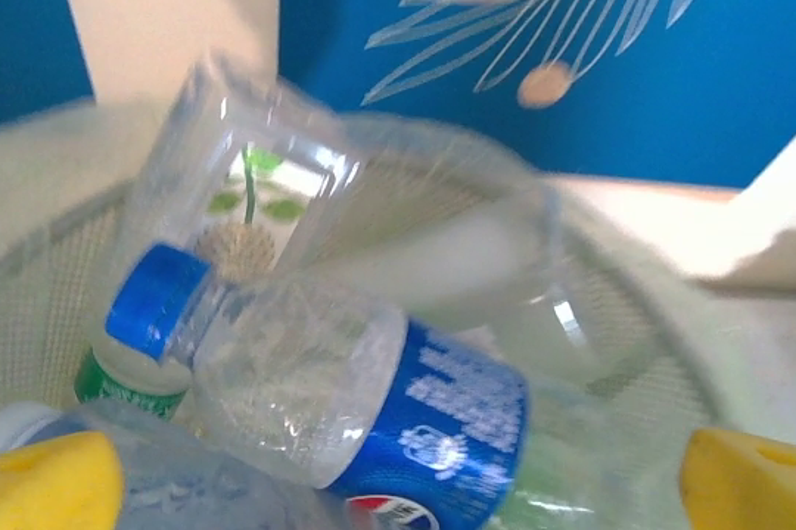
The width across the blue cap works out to 1.7 cm.
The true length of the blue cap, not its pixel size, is 2.8 cm.
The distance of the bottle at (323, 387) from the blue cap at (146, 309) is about 5.0 cm.
